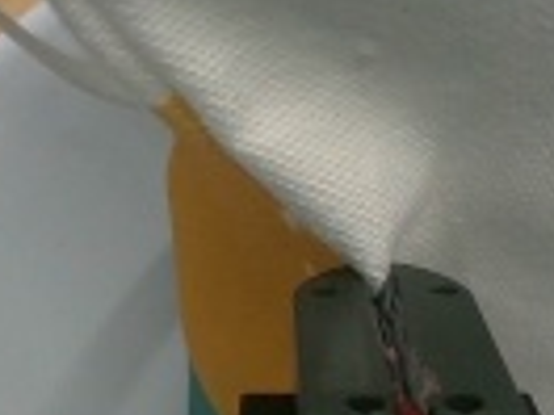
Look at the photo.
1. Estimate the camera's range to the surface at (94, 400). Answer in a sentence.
The estimated depth of the surface at (94, 400) from the camera is 28.4 centimeters.
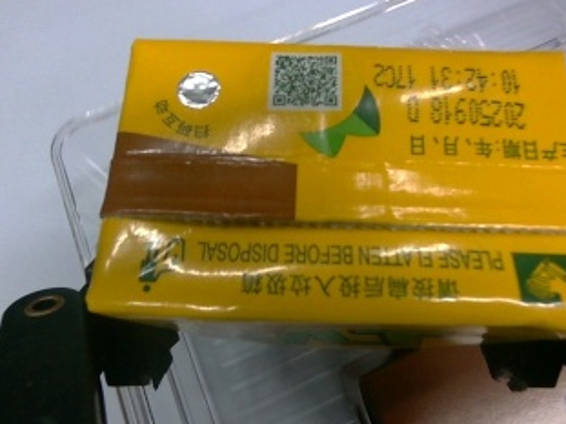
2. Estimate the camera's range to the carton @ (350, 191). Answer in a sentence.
The estimated depth of the carton @ (350, 191) from the camera is 6.6 centimeters.
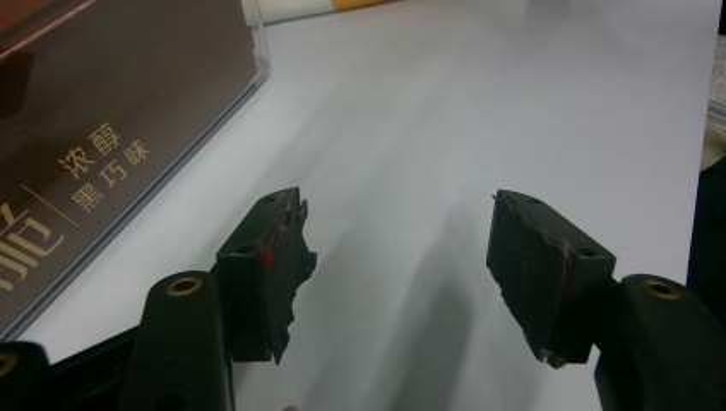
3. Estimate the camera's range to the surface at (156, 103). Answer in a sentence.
The estimated depth of the surface at (156, 103) from the camera is 10.9 centimeters.
